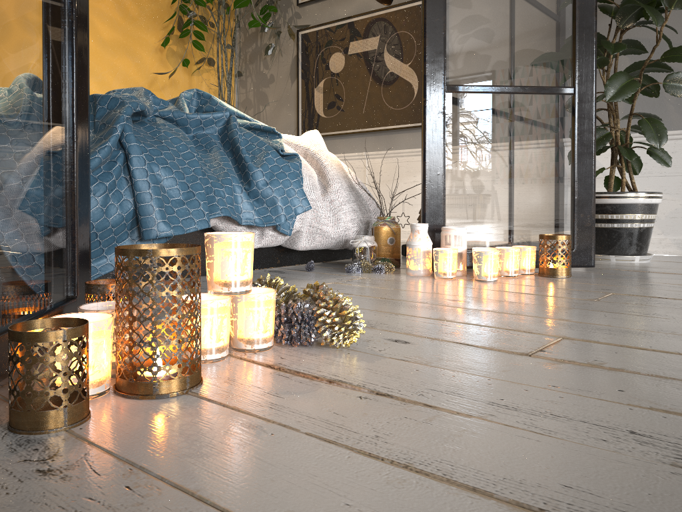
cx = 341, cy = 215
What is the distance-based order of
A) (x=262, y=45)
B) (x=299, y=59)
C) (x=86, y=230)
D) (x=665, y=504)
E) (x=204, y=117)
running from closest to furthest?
(x=665, y=504)
(x=86, y=230)
(x=204, y=117)
(x=299, y=59)
(x=262, y=45)

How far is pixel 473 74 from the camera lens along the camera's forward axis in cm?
213

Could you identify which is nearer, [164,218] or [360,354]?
[360,354]

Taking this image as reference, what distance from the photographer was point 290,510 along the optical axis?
47 cm

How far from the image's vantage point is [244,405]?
2.33ft

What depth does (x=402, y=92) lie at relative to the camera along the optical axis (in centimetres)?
380

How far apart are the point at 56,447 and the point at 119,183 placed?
1.13 m

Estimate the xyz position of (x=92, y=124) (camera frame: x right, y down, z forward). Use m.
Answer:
(-0.71, -0.26, 1.68)

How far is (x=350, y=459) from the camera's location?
564mm

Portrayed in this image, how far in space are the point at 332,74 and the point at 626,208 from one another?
2.35m

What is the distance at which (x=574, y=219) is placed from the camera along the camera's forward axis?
7.08 ft

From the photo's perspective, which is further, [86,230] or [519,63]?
[519,63]

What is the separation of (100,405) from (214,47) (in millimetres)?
4312

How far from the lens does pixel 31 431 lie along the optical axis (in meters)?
0.62

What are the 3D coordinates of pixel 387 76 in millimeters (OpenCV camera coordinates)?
(304, -915, 3874)

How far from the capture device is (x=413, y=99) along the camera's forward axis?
12.3 ft

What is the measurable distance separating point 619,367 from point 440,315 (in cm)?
45

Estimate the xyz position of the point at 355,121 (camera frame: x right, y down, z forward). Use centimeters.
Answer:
(10, -65, 404)

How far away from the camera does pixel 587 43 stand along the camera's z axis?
215 centimetres

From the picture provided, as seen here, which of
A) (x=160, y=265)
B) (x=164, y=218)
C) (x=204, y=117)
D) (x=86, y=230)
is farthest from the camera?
(x=204, y=117)

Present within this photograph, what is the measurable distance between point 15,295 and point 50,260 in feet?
0.44

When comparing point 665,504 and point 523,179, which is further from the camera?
point 523,179

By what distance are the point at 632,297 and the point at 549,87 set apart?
901mm
